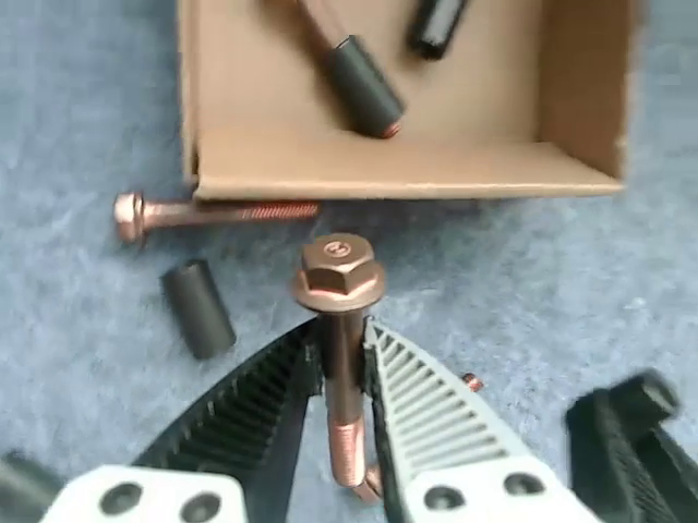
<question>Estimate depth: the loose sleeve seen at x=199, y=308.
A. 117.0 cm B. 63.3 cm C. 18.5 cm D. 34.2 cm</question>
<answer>C</answer>
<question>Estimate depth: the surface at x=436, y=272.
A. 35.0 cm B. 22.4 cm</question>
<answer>B</answer>
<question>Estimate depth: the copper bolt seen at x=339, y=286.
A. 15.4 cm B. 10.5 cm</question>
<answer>B</answer>
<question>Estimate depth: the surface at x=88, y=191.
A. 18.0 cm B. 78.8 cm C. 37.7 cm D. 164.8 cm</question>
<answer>A</answer>
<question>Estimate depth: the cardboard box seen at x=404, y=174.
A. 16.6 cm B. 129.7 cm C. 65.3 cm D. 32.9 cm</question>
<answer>A</answer>
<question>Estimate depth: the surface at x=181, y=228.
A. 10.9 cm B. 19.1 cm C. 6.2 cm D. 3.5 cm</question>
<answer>B</answer>
